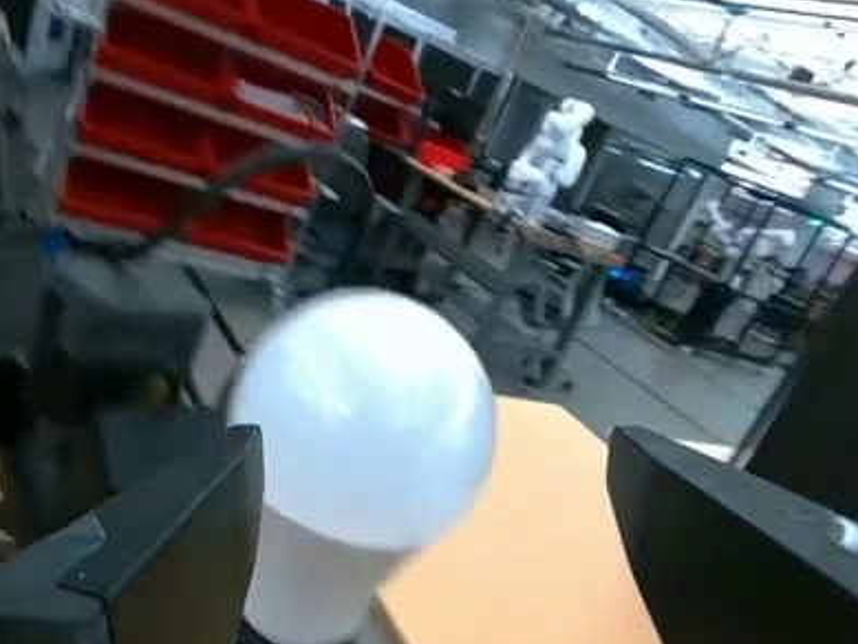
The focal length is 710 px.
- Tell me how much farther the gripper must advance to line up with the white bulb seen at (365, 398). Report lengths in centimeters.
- Around 3.5 centimeters to go.
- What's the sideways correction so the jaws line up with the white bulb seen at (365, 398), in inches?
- My estimate is 0.5 inches to the left.
